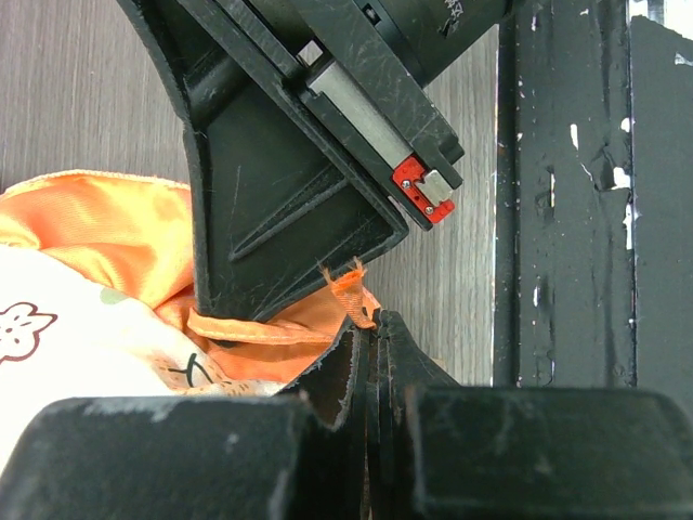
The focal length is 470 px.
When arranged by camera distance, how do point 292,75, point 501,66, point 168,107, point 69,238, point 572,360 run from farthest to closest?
point 168,107 → point 501,66 → point 572,360 → point 69,238 → point 292,75

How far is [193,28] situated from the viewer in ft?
0.37

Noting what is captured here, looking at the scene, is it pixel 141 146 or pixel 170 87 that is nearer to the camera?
pixel 170 87

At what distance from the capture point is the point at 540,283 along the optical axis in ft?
0.81

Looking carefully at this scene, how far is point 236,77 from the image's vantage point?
115mm

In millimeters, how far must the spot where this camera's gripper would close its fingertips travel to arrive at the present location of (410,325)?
120

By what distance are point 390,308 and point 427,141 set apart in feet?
0.55

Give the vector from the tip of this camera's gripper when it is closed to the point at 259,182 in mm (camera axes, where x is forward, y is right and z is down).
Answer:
(-13, -34, -41)

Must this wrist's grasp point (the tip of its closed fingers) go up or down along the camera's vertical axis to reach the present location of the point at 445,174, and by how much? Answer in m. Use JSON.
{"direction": "up", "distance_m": 0.040}

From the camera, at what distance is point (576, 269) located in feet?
0.80

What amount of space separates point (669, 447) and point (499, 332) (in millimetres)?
233

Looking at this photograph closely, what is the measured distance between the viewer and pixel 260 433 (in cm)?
3.3

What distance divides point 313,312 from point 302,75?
0.290 feet

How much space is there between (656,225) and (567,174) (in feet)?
0.17

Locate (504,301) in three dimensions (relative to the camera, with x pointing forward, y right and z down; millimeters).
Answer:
(254, 88, 23)

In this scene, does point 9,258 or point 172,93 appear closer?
point 172,93

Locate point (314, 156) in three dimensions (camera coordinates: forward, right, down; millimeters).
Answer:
(133, -9, -29)

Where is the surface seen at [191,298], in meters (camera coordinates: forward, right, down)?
(0.179, -0.057, 0.014)

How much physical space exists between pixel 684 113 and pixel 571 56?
68 mm

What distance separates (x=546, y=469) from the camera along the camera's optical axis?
3.0cm

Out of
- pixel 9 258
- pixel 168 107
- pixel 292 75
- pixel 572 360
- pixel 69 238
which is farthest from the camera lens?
pixel 168 107

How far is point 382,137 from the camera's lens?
11.2cm

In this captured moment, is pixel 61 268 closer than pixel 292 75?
No

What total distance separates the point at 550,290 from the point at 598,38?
14.4 centimetres

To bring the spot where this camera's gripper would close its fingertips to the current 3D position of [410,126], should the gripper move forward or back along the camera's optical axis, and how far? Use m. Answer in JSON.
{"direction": "back", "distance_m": 0.041}

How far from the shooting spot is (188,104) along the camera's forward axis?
116mm

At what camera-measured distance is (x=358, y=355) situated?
0.337ft
